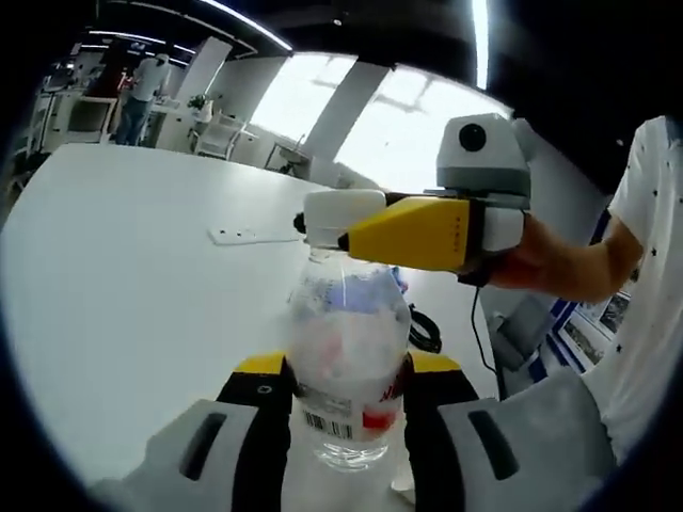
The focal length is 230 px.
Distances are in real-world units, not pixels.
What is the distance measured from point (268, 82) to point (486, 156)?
502.8 cm

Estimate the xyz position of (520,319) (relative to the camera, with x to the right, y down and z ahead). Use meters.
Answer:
(1.629, 0.623, 1.591)

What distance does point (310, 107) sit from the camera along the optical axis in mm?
3027

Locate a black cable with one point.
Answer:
(424, 326)

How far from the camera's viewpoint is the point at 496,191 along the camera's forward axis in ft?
0.425

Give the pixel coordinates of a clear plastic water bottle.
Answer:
(347,341)

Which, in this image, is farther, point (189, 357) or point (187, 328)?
point (187, 328)

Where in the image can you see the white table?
(128, 278)

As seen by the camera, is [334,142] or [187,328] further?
[334,142]

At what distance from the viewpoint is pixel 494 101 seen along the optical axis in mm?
1824

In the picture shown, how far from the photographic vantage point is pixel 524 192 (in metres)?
0.117

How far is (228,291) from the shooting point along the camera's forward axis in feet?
0.831

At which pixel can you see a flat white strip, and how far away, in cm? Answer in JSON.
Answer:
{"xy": [240, 234], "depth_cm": 38.7}

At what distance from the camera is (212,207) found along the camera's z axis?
0.412m

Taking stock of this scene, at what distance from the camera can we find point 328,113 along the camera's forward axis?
2.842m

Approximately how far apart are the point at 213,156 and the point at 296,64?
8.884ft

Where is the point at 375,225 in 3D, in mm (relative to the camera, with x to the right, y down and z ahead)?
(8, -9, 68)

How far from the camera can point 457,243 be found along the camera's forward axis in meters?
0.076

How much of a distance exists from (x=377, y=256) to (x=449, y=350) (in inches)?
17.19

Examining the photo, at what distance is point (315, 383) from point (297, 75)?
463.4 centimetres

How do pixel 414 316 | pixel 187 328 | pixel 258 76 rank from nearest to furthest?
pixel 187 328, pixel 414 316, pixel 258 76
